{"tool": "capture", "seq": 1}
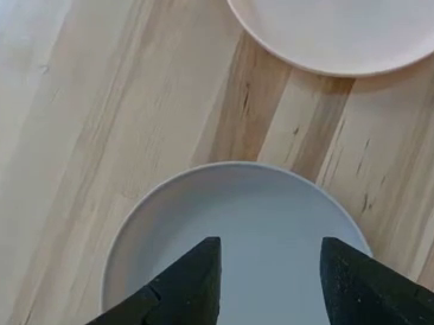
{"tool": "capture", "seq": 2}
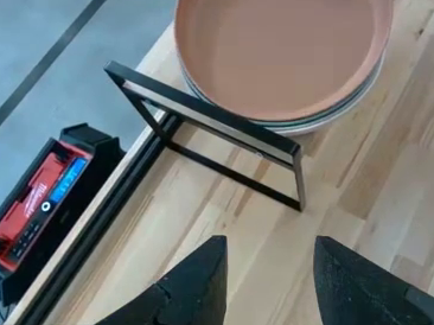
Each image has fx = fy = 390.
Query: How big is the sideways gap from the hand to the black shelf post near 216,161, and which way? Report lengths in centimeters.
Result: left by 4.4
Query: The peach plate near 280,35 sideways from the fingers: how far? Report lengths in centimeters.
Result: right by 2.4
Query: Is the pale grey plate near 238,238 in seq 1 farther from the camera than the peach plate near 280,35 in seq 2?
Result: No.
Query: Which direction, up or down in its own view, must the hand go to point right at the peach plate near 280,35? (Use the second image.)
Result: up
